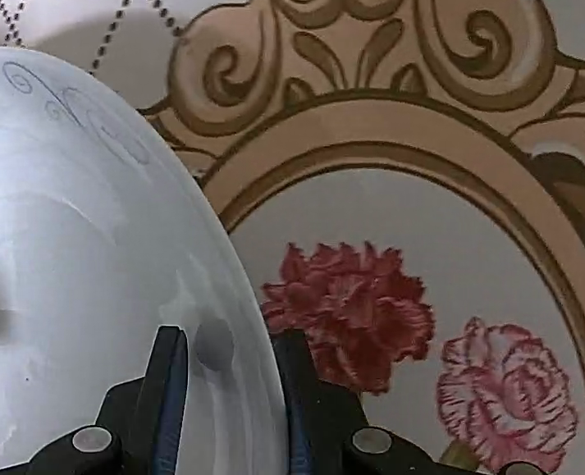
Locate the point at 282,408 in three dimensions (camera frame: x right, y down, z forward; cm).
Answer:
(-0.1, 3.5, 9.9)

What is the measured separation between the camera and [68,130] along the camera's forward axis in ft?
0.422

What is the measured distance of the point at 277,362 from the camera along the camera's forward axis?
105 millimetres

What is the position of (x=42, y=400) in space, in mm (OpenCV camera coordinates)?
(-88, 60, 159)

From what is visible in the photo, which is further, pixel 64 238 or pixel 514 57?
pixel 64 238

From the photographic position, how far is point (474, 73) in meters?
0.120

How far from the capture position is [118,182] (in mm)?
128

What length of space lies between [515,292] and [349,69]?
2.85 inches

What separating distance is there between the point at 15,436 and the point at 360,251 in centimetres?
14.7

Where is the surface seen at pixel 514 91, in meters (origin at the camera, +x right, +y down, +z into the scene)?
(0.058, -0.036, 0.117)

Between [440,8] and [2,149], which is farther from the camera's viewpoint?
[2,149]

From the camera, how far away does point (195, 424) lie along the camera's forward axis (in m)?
0.129

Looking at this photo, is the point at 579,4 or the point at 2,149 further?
the point at 2,149

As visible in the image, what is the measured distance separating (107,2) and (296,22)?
7.3 cm

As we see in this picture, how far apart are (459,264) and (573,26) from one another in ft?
0.230

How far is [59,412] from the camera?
156mm

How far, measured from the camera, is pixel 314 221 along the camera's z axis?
0.135 m

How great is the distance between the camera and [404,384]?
12.8cm

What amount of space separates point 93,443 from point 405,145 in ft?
0.325

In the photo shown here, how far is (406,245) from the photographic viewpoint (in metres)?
0.127
